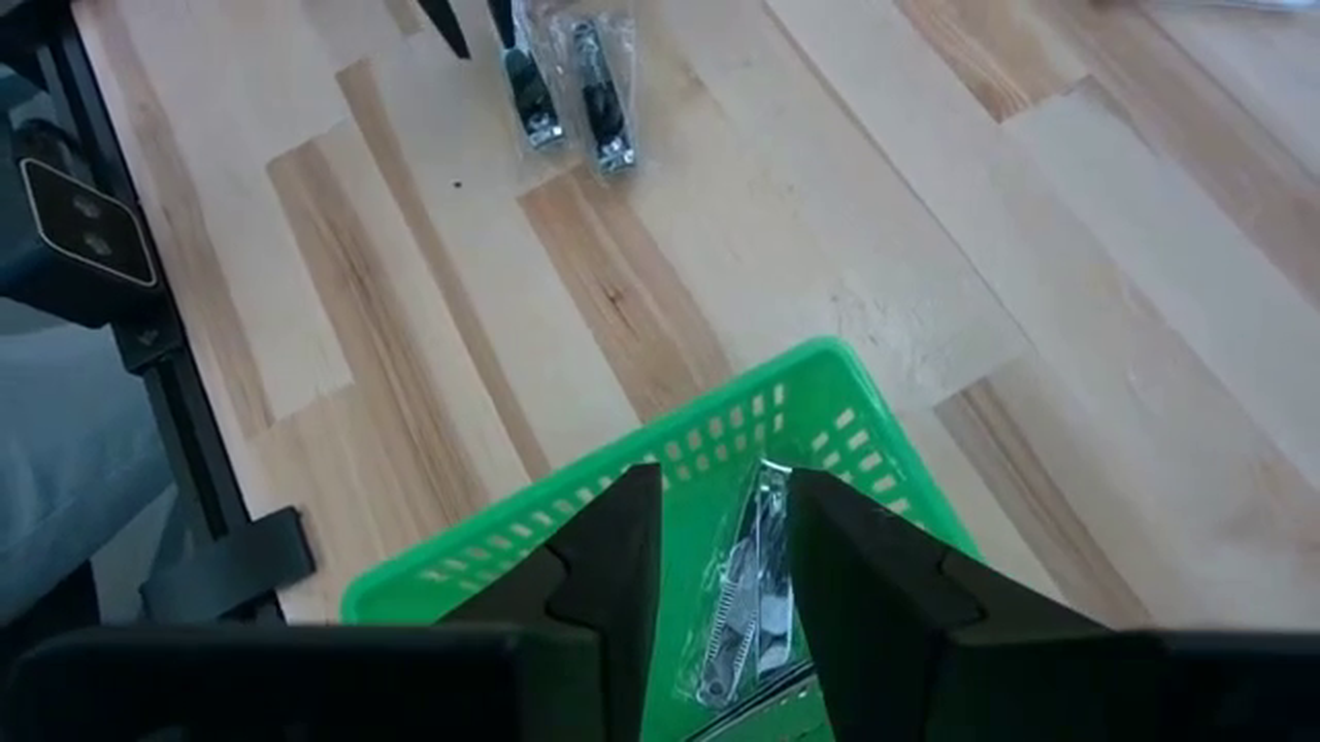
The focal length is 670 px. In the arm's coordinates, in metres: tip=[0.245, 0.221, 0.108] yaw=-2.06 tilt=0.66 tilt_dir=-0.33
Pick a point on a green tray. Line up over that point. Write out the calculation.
Green tray: at (696, 520)
Spot straight below the gripper: (736, 530)
Gap right in the picture ≈ -0.014 m
Gap up in the picture ≈ 0.003 m
Picture right, in the arm's axes = (cos(yaw), sin(yaw)) = (cos(-2.06), sin(-2.06)) = (-0.470, -0.883)
Picture up, in the arm's axes = (-sin(yaw), cos(yaw)) = (0.883, -0.470)
Move = gap right × picture right + gap up × picture up = -0.014 × (-0.470, -0.883) + 0.003 × (0.883, -0.470) = (0.009, 0.011) m
Goal = tip + move = (0.245, 0.221) + (0.009, 0.011) = (0.254, 0.232) m
Distance to move = √(0.009² + 0.011²) = 0.014 m
Lined up before moving (within 0.02 m)? 0.014 < 0.02, so yes
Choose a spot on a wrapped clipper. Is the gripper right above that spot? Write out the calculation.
Wrapped clipper: at (753, 567)
Spot straight below the gripper: (736, 530)
Gap right in the picture ≈ 0.005 m
Gap up in the picture ≈ -0.012 m
Picture right, in the arm's axes = (cos(yaw), sin(yaw)) = (cos(-2.06), sin(-2.06)) = (-0.470, -0.883)
Picture up, in the arm's axes = (-sin(yaw), cos(yaw)) = (0.883, -0.470)
Move = gap right × picture right + gap up × picture up = 0.005 × (-0.470, -0.883) + (-0.012) × (0.883, -0.470) = (-0.013, 0.001) m
Goal = tip + move = (0.245, 0.221) + (-0.013, 0.001) = (0.232, 0.222) m
Distance to move = √((-0.013)² + 0.001²) = 0.013 m
Lined up (within 0.02 m)? 0.013 < 0.02, so yes
